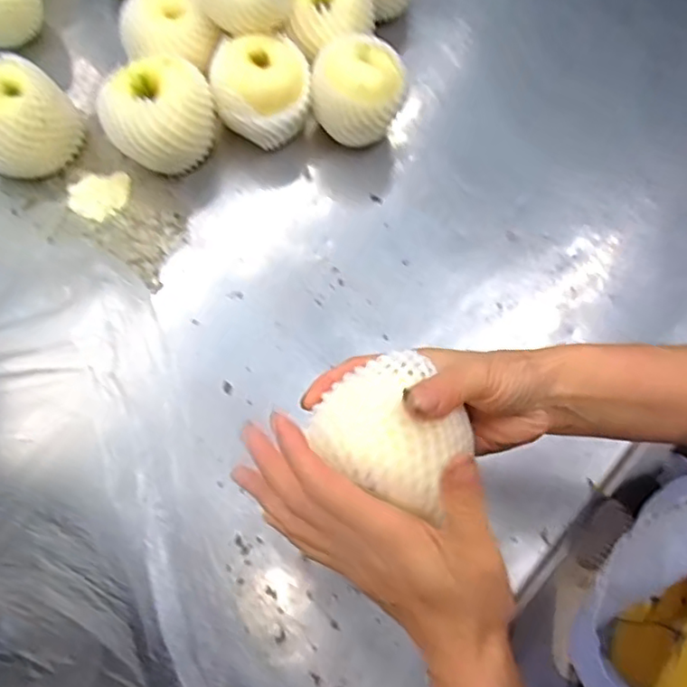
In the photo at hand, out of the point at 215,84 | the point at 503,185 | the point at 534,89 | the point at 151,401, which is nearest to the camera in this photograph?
the point at 151,401

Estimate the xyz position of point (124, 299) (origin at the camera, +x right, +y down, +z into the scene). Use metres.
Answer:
(-0.139, -0.028, 0.381)

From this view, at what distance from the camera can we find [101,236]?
57.1 centimetres

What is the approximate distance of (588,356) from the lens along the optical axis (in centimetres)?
35.6

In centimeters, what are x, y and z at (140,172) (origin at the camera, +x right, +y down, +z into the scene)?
(-20.1, -17.0, 59.7)

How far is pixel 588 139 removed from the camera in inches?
26.56

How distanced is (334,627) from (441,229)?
1.224ft

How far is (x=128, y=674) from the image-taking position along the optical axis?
11.58 inches

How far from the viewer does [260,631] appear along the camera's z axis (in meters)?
0.457

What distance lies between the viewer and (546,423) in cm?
35.4

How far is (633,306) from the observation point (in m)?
0.586

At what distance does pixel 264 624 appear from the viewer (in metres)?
0.460

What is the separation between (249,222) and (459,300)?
21.8cm

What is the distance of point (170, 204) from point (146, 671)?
42.2 cm

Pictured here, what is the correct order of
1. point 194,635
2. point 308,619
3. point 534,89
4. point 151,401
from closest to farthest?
point 194,635 < point 151,401 < point 308,619 < point 534,89

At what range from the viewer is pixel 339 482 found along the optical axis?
28.9 centimetres

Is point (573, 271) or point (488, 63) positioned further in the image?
point (488, 63)

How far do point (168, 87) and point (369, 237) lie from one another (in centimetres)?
22.4

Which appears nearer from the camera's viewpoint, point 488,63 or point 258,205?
point 258,205

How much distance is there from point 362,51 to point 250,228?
7.75 inches

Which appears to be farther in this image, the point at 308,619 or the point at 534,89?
the point at 534,89

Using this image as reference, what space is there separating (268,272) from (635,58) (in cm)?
53.6

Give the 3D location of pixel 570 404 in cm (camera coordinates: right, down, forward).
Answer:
(13.3, 3.6, 35.2)
